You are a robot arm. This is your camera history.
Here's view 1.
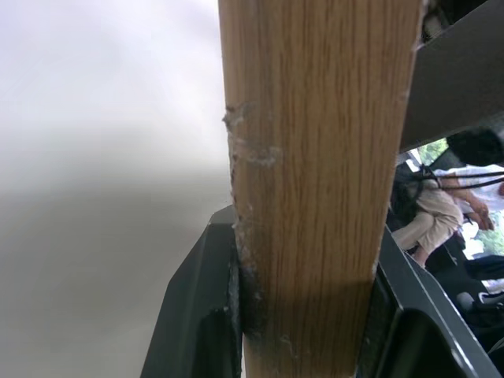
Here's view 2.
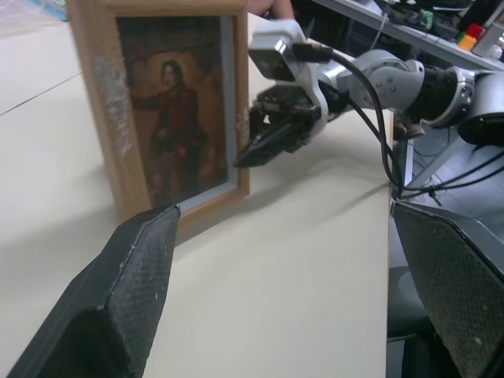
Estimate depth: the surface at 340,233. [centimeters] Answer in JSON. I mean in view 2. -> {"result_cm": 29.3}
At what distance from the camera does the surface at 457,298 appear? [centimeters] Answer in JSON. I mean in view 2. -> {"result_cm": 6.9}
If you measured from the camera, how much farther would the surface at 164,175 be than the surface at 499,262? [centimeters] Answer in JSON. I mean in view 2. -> {"result_cm": 16.6}
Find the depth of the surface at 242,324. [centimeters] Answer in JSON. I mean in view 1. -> {"result_cm": 6.8}
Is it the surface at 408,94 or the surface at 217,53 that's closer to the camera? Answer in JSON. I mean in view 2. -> {"result": "surface at 217,53"}
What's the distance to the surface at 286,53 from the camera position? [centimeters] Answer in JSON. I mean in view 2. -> {"result_cm": 24.5}
